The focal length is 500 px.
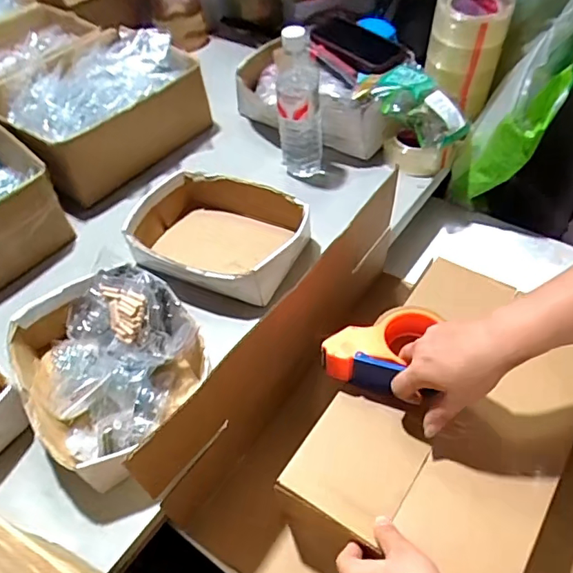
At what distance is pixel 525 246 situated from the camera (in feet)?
2.714

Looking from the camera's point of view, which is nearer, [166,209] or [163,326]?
[163,326]

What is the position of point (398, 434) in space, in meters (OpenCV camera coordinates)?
(0.122, 0.160, 0.530)

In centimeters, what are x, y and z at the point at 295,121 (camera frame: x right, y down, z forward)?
(1.5, -26.1, 79.7)

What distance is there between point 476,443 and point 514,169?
463 millimetres

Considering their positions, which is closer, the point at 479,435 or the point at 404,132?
the point at 479,435

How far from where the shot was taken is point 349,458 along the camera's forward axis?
0.518 metres

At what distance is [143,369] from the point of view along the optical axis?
561 millimetres

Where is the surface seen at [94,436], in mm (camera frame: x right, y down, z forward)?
(-209, 164, 549)

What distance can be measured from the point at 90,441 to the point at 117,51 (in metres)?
0.822

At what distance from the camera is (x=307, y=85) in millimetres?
832

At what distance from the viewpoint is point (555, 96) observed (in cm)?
71.5

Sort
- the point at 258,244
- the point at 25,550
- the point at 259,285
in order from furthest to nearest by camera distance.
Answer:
1. the point at 258,244
2. the point at 259,285
3. the point at 25,550

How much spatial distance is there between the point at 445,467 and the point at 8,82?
3.377ft

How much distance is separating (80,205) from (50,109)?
18.2cm

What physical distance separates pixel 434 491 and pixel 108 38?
41.54 inches

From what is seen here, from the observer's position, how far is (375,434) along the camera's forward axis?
0.533 metres

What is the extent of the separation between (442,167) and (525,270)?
0.221 meters

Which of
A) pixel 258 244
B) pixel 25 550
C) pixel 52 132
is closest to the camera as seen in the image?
pixel 25 550

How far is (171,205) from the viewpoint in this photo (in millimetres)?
807

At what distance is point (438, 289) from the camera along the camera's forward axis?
653 millimetres

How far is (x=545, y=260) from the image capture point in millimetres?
818

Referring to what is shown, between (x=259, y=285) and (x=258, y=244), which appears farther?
(x=258, y=244)
